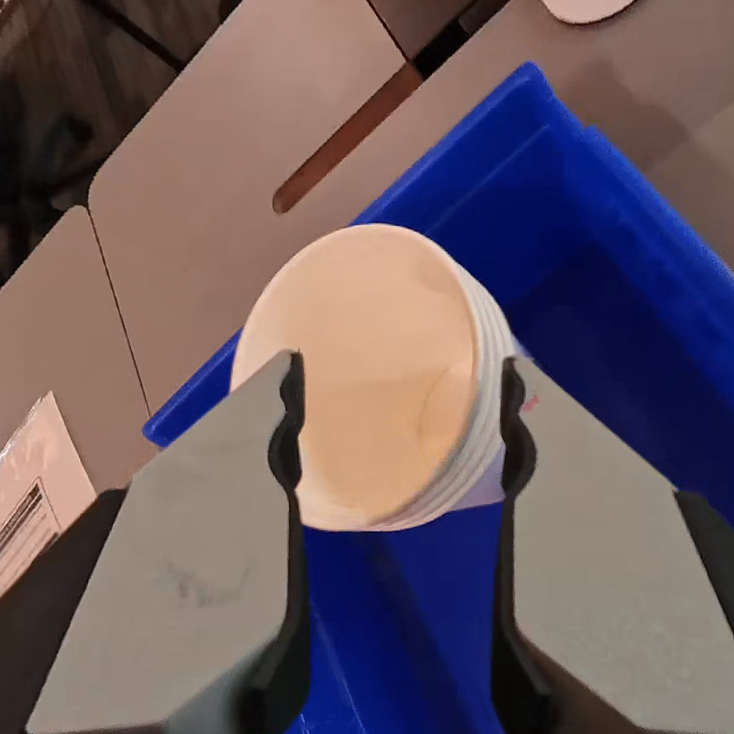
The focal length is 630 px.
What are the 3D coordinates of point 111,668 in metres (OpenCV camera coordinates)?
(-0.027, 0.033, 0.067)

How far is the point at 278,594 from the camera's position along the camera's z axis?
0.075 m

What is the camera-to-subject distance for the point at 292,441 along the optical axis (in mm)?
107

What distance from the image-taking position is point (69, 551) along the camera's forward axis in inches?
3.25

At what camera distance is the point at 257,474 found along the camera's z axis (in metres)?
0.096

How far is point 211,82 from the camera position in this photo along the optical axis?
48.2 cm

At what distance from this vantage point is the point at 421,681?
28.6 cm

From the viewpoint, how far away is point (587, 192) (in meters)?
0.235

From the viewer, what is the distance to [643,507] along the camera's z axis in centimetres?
8.6

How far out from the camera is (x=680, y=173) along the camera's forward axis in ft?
0.904
